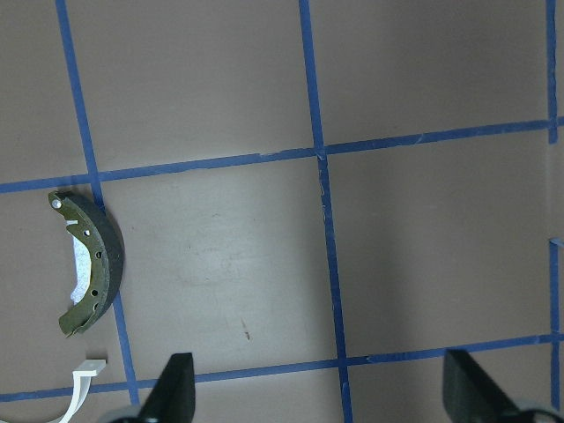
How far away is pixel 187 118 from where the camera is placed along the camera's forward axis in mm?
422

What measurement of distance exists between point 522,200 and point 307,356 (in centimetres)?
28.9

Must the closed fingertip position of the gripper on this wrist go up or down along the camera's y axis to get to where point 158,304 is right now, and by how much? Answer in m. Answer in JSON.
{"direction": "down", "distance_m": 0.044}

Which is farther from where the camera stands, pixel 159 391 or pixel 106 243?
pixel 106 243

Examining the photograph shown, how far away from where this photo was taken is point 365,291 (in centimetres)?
45.1

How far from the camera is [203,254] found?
0.444 m

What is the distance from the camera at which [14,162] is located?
0.428 m

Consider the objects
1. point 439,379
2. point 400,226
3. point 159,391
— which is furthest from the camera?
point 439,379

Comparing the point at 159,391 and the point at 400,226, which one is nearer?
the point at 159,391

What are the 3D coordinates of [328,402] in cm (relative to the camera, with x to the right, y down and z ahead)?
(5.1, 21.9, 47.2)

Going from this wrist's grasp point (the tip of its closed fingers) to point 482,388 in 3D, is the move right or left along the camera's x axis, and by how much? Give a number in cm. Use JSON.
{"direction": "right", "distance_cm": 4.5}

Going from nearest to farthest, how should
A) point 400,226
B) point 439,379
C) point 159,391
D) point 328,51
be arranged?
point 159,391, point 328,51, point 400,226, point 439,379

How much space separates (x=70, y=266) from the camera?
0.446m

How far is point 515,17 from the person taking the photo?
16.00 inches

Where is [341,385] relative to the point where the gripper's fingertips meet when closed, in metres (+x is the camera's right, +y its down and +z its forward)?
(0.053, 0.140, 0.309)

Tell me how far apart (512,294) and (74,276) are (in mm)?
483

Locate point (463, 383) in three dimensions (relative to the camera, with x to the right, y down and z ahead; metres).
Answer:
(0.056, 0.054, 0.129)

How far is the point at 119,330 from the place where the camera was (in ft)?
1.502

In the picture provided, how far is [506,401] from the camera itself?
0.364 feet

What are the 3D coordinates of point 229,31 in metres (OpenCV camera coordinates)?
(-0.055, -0.182, 0.408)

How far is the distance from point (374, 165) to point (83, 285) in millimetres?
335

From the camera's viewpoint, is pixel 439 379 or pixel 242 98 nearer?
pixel 242 98

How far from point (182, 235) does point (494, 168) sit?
339mm

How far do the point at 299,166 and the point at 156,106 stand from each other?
0.159 meters

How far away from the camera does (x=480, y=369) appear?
12.8 centimetres

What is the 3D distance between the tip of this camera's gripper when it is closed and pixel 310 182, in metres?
0.286

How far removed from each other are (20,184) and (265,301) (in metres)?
0.290
